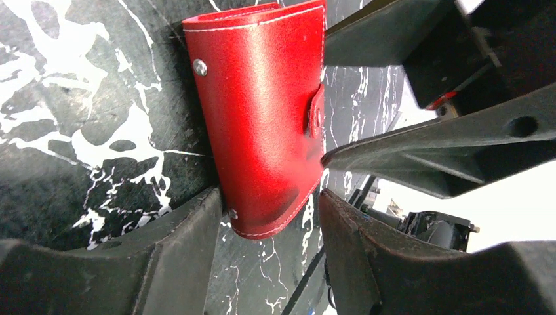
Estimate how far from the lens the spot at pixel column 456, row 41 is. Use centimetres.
approx. 15.5 cm

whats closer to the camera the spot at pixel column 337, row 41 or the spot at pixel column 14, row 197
the spot at pixel column 14, row 197

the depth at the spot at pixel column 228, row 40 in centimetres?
approx. 9.8 cm

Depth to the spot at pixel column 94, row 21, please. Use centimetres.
approx. 8.5 cm

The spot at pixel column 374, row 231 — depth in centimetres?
approx. 8.9 cm

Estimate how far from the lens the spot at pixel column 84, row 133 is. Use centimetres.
approx. 9.1 cm

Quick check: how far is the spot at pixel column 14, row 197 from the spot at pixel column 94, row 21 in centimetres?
approx. 5.7 cm

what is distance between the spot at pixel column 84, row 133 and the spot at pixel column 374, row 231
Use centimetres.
approx. 9.8 cm

